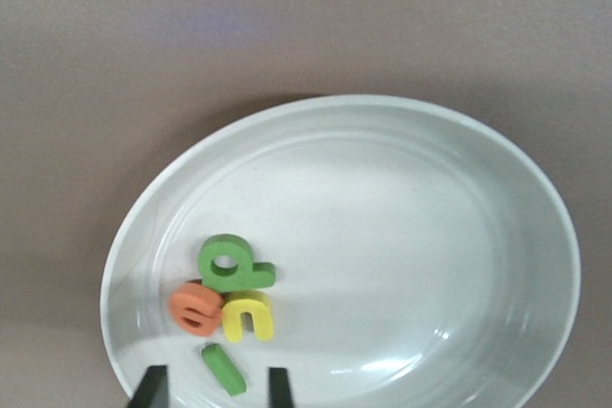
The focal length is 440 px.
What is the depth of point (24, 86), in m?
0.17
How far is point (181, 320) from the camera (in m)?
0.20
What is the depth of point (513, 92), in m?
0.17
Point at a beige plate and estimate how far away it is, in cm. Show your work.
Pixel: (475, 242)
Edges: (100, 306), (579, 259)
Apparent size = √((579 - 100)² + (306 - 259)²) = 481 px
Actual size ≈ 19.0 cm
Distance = focal length · actual size / apparent size = 440 · 19.0 / 481 = 17.4 cm
